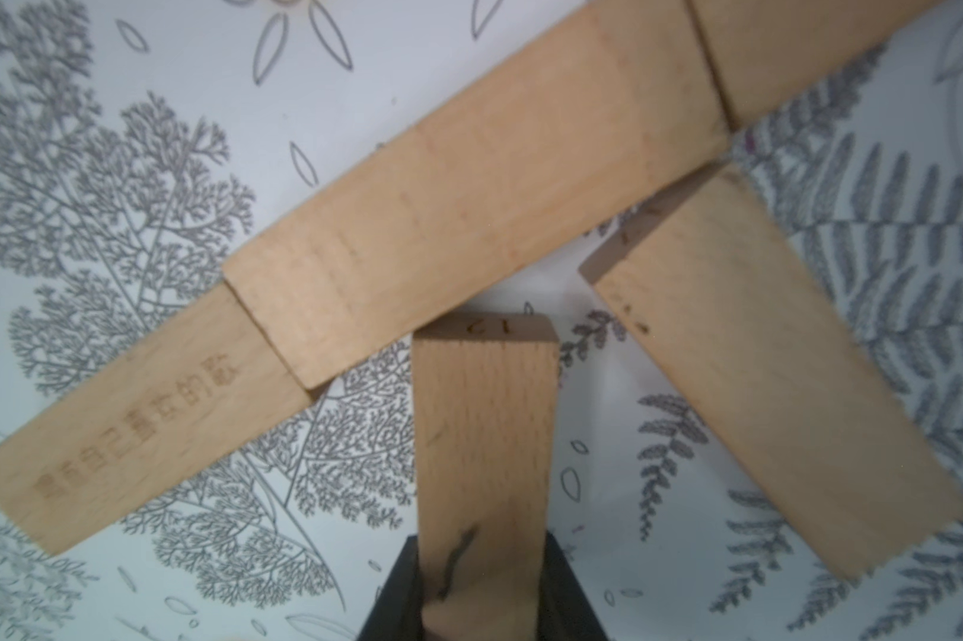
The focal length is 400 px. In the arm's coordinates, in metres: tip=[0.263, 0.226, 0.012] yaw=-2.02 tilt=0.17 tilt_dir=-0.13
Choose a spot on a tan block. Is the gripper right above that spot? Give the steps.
Tan block: pixel (483, 439)
Going straight down, the gripper lands at: (476, 555)
Gap right in the picture ~ 0.001 m
Gap up in the picture ~ 0.038 m
Picture right, in the arm's axes = (cos(yaw), sin(yaw)) = (cos(-2.02), sin(-2.02)) = (-0.434, -0.901)
Picture up, in the arm's axes = (-sin(yaw), cos(yaw)) = (0.901, -0.434)
Move = gap right * picture right + gap up * picture up = 0.001 * (-0.434, -0.901) + 0.038 * (0.901, -0.434) = (0.034, -0.017) m
Target = tip + move = (0.263, 0.226) + (0.034, -0.017) = (0.297, 0.209) m
Distance to move = sqrt(0.034**2 + (-0.017)**2) = 0.038 m
Lined up (within 0.02 m)? 0.038 >= 0.02, so no
